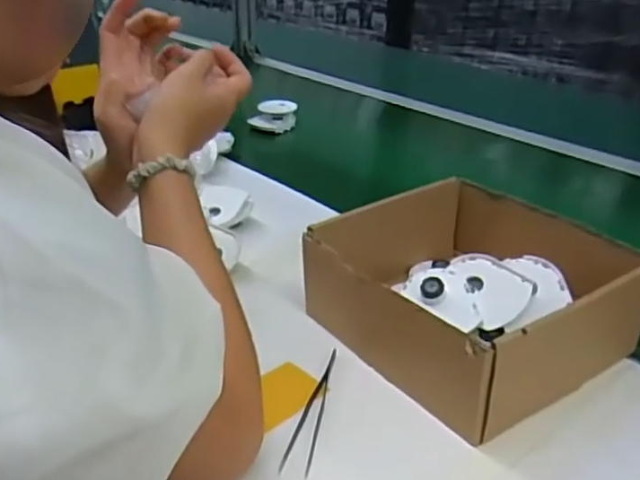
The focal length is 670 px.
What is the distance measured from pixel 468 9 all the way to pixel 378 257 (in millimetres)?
2400

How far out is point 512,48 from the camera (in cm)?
267.1

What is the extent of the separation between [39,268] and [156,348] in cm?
6.5

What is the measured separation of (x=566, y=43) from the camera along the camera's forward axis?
8.175ft

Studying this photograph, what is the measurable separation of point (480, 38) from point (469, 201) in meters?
2.283

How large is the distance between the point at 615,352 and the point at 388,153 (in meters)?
2.469

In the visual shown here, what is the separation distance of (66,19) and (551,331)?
352mm

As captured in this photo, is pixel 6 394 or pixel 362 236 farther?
pixel 362 236

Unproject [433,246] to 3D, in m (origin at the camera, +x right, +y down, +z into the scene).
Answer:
(0.113, 0.007, 0.677)

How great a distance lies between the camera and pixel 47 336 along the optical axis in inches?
10.92

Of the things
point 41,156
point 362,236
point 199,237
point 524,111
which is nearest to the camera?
point 41,156

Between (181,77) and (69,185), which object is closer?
(69,185)

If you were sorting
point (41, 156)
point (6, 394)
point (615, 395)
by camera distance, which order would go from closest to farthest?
point (6, 394), point (41, 156), point (615, 395)

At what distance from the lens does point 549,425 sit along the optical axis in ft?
1.590

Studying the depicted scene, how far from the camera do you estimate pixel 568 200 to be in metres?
2.718

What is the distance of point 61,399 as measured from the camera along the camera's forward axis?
27.6cm

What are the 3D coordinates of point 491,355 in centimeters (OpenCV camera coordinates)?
(10.9, 7.4, 42.9)

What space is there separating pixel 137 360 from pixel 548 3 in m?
2.546

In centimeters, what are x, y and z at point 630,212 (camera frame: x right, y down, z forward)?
(111.8, -9.9, 247.8)

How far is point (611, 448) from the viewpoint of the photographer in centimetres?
46.3

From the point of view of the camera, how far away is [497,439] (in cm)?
47.0

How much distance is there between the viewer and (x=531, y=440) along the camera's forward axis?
47.1 centimetres

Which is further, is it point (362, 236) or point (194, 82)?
point (362, 236)
